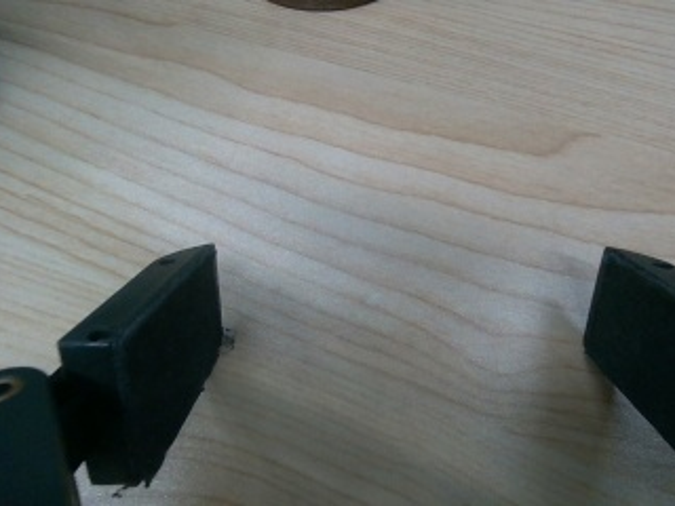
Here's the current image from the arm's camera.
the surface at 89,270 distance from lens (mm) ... 114
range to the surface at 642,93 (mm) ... 132
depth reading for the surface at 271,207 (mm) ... 120
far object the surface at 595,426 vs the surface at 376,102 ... surface at 376,102
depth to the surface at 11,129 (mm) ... 136
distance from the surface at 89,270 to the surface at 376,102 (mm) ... 90
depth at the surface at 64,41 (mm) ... 153
